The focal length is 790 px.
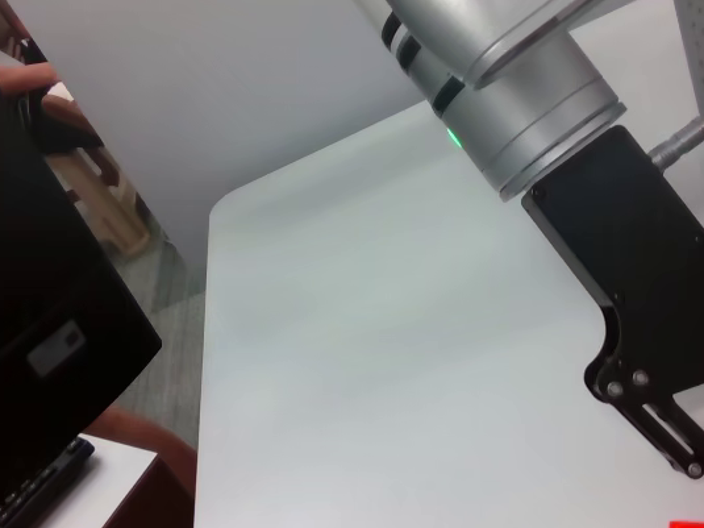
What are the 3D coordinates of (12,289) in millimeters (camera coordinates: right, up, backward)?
(-279, -21, -659)

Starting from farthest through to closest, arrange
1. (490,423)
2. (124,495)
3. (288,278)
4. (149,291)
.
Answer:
(149,291), (124,495), (288,278), (490,423)

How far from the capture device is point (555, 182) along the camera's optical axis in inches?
11.12

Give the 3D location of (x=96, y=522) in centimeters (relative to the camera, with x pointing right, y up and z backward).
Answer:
(-24.6, -24.9, -76.7)

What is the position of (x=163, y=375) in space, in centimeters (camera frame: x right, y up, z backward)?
(-45.7, -27.2, -193.4)

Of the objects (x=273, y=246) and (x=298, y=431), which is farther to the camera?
(x=273, y=246)

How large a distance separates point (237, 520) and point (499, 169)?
9.15 inches

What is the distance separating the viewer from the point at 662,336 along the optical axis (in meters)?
0.280

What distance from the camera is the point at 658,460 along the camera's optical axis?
13.24 inches

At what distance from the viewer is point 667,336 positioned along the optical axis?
27.9 cm

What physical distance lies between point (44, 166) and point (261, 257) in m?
0.196

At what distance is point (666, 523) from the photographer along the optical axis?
0.314 metres

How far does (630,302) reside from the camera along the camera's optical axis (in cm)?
28.1

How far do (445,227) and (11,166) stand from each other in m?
0.345

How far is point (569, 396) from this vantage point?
1.250ft

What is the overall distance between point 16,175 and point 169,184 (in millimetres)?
155

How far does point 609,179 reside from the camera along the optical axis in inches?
11.01

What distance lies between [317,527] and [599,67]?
412mm

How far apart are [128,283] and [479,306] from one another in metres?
2.077

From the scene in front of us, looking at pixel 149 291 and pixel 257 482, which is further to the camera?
pixel 149 291

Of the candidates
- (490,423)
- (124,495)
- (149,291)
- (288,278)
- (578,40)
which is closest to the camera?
(490,423)

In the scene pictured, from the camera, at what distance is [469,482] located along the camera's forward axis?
1.206 feet

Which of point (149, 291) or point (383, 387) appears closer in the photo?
point (383, 387)
